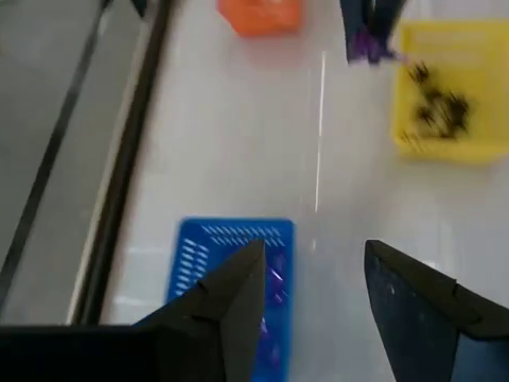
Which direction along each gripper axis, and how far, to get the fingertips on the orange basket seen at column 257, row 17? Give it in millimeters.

Left by 48 millimeters / up by 121 millimeters / forward by 401 millimeters

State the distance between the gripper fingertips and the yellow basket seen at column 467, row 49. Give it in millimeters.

376 millimeters

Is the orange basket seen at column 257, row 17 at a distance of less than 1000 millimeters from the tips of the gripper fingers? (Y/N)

Y

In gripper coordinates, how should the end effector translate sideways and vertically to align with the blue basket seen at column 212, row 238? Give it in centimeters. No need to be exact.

Left by 9 centimeters / down by 11 centimeters

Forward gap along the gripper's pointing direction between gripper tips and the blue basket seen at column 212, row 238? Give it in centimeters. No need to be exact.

22 centimeters

